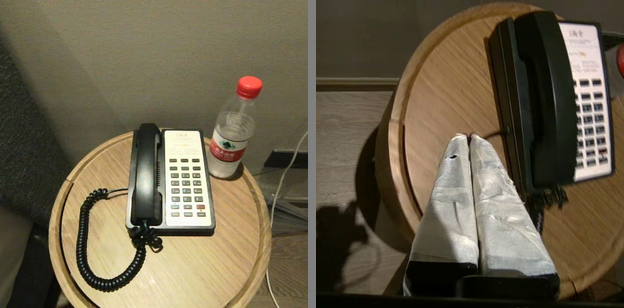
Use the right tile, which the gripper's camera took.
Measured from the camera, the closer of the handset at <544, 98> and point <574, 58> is the handset at <544, 98>.
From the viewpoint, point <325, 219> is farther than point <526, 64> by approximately 45.8 cm.
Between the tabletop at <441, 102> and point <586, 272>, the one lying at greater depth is point <586, 272>.
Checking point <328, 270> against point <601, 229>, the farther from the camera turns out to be point <328, 270>.
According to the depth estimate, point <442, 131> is 34.4 cm from the camera.
